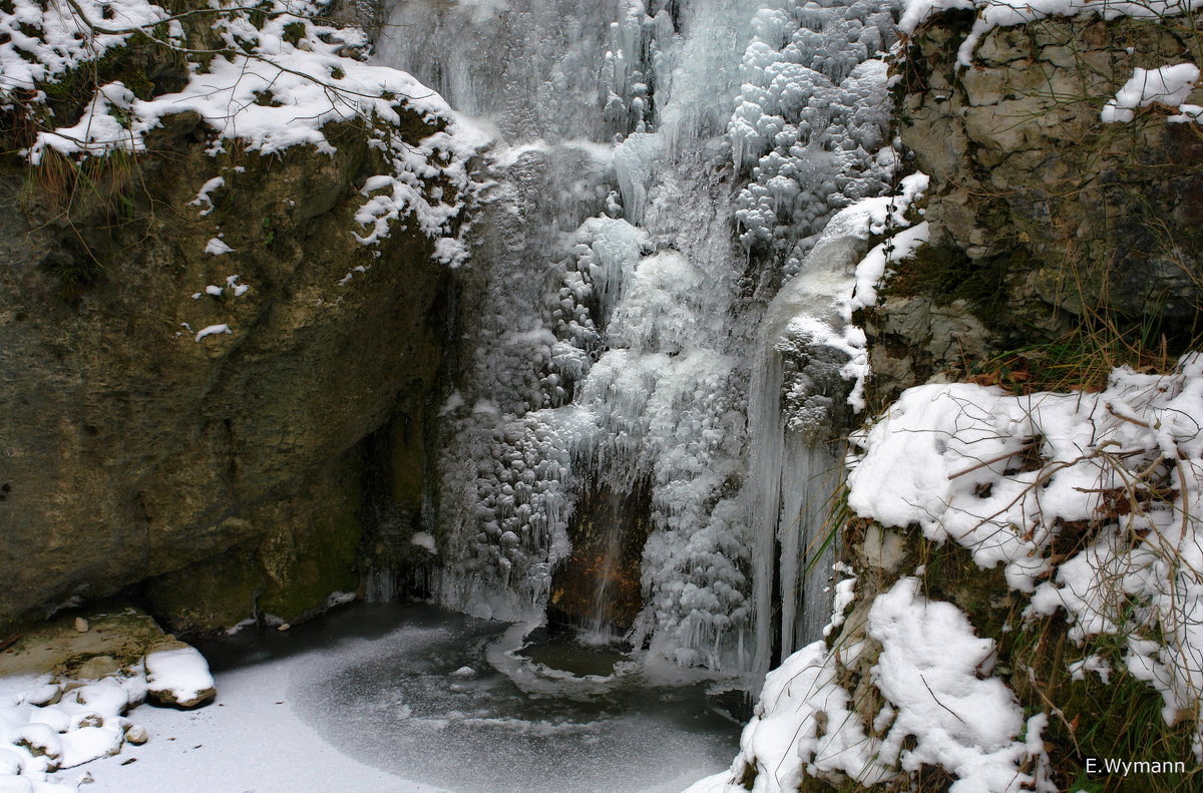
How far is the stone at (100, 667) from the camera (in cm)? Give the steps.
Opposite edges: (76, 672), (118, 663)
True size ≈ 22.4 cm
Apparent size = √((118 - 76)² + (672 - 663)²) = 43 px
Focal length ≈ 790 px
Depth = focal length · true size / apparent size = 790 · 22.4 / 43 = 411.5 cm
